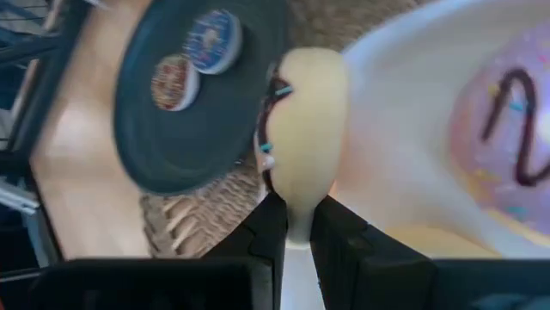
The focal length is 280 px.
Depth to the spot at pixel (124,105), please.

262 mm

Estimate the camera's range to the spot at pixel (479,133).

99 mm

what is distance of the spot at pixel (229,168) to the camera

180 mm

